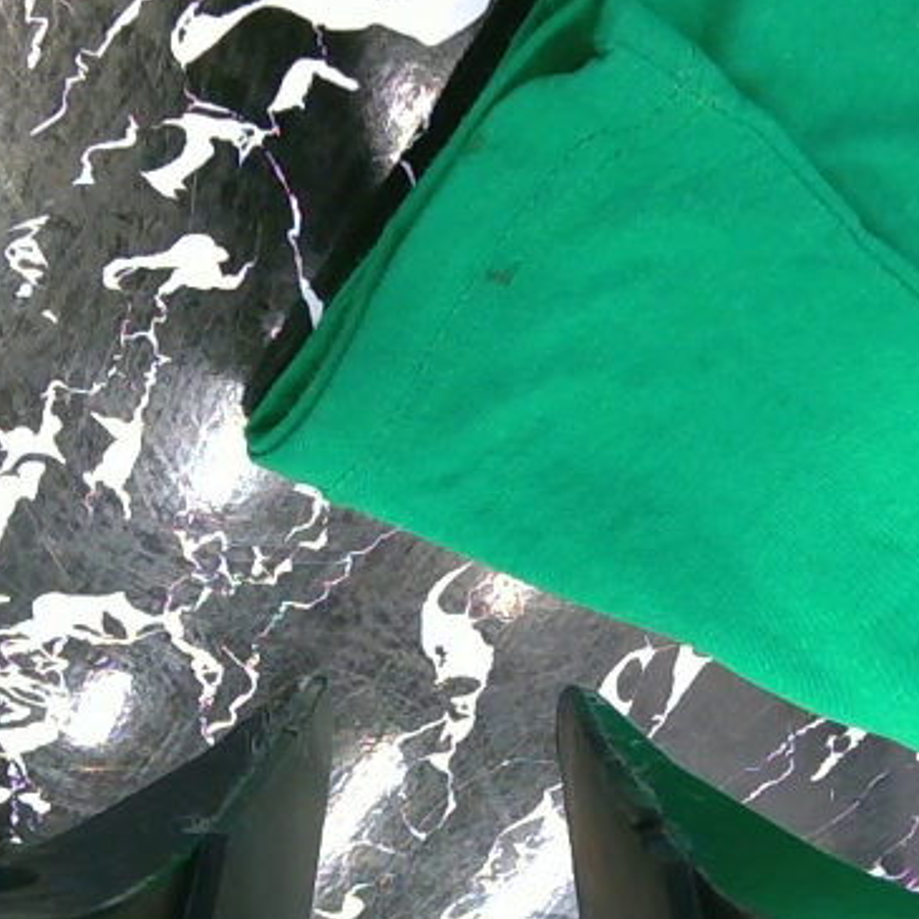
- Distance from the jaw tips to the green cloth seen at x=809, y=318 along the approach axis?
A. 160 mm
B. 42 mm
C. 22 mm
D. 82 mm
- D.
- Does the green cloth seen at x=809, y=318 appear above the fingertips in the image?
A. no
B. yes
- B.
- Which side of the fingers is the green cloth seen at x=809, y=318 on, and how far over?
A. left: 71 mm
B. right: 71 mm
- B.
